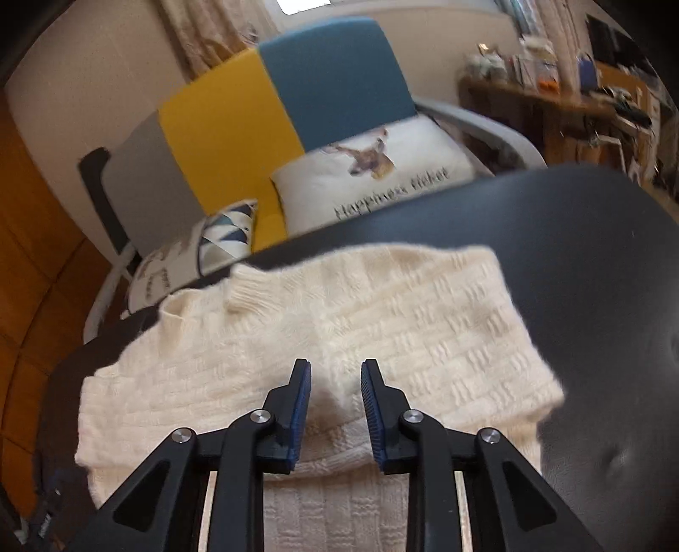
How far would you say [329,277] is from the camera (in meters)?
0.23

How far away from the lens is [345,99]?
58.3cm

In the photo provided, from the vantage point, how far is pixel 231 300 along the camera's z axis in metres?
0.23

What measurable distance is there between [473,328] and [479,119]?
544 mm

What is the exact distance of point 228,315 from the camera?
24.1 centimetres

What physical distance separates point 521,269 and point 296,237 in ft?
0.83

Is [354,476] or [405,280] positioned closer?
[354,476]

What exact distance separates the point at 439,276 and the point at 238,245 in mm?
533

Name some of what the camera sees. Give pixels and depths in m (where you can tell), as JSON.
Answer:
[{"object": "table", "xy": [594, 237]}, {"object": "cluttered wooden shelf", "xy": [573, 97]}, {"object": "sweater", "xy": [382, 314], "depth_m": 0.184}]

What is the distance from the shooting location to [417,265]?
0.652ft

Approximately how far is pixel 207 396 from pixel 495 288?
23.3cm

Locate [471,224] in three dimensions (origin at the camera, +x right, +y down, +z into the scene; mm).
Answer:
(139, -72, 231)

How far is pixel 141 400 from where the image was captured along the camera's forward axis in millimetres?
202

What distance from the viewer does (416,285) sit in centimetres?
18.7

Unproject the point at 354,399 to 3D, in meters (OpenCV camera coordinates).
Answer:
(0.013, 0.063, 0.150)

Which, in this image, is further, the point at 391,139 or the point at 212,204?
the point at 212,204

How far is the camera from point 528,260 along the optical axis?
183mm

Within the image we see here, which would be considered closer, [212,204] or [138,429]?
[138,429]
